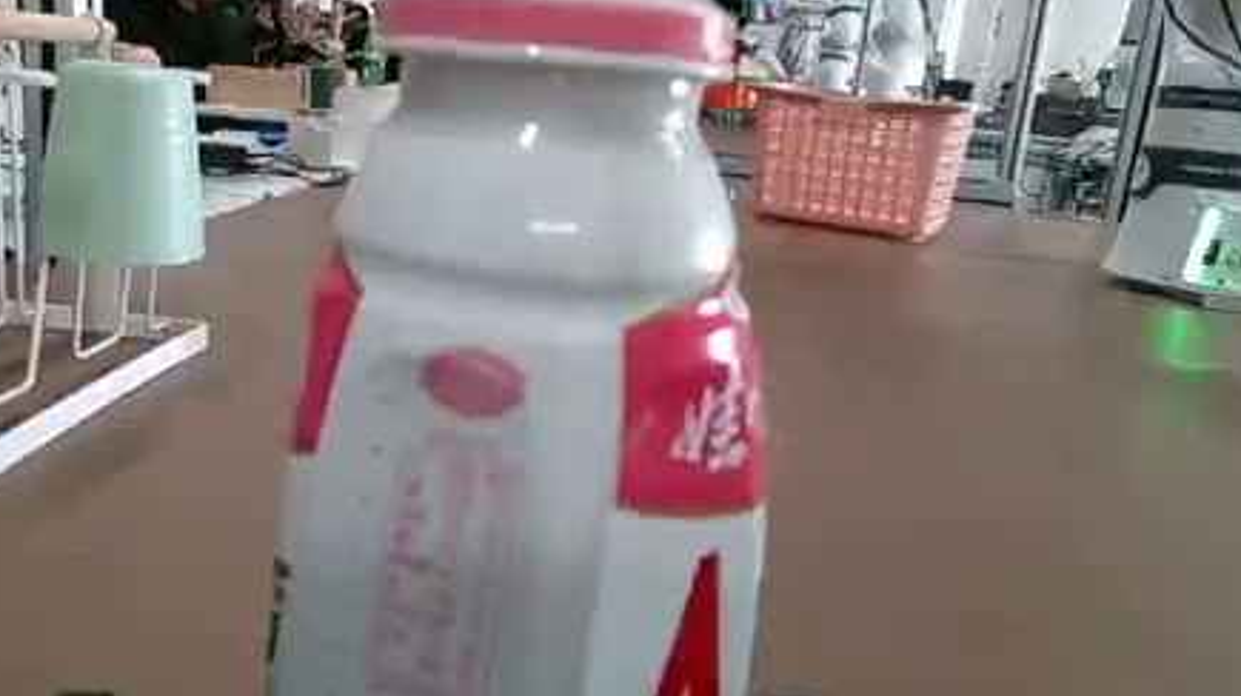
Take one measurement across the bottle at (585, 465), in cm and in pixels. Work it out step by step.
Physical size ≈ 5.4 cm
Edge pixels: (291, 437), (768, 483)
Apparent size = √((768 - 291)² + (483 - 437)²) = 479 px
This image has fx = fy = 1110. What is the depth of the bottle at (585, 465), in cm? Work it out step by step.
Depth = focal length × physical size / apparent size = 1110 × 5.4 / 479 = 12.5 cm
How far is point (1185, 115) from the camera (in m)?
1.13
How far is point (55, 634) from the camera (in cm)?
33.3
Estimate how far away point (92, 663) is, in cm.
31.9
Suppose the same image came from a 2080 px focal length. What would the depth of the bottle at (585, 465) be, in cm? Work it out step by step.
Depth = focal length × physical size / apparent size = 2080 × 5.4 / 479 = 23.4 cm
